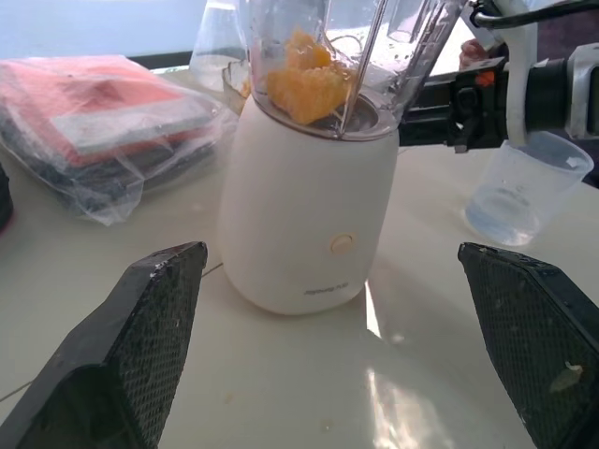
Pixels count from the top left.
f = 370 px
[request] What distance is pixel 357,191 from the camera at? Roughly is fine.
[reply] ~25 centimeters
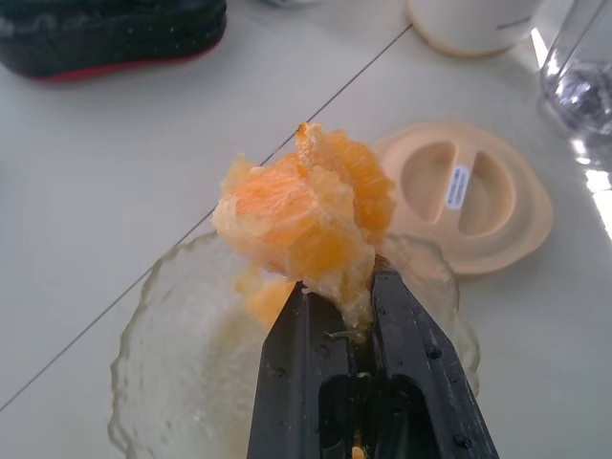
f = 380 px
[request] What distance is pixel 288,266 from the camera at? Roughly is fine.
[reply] ~7 centimeters
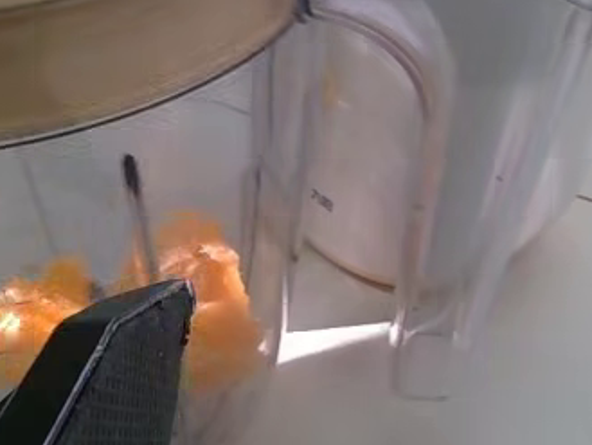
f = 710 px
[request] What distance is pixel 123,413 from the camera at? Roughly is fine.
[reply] ~7 centimeters
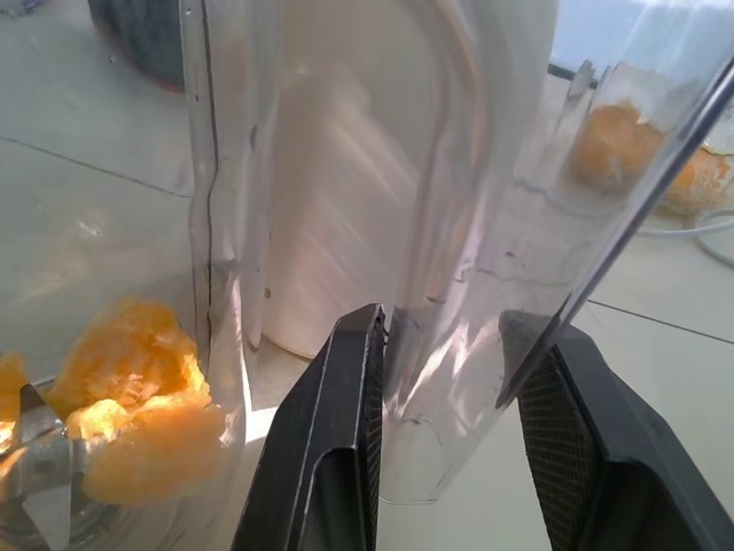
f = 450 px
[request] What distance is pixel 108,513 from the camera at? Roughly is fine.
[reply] ~11 centimeters
